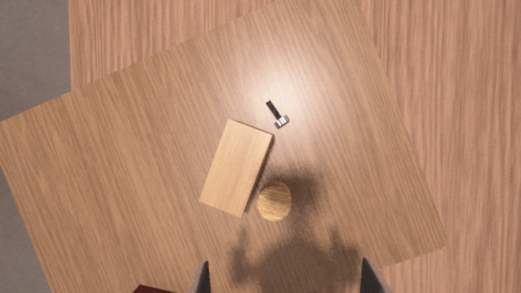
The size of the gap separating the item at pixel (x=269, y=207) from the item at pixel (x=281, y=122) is 5.2cm.
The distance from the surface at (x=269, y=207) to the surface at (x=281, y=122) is 7.8cm.
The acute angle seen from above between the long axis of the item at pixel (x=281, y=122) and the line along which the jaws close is 56 deg.
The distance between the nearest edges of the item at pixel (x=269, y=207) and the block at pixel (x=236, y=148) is 0.7cm.
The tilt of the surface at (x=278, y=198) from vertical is 90 deg.
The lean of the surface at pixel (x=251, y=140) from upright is 90 deg.
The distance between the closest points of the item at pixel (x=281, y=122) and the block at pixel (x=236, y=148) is 0.7cm.
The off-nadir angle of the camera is 6 deg.
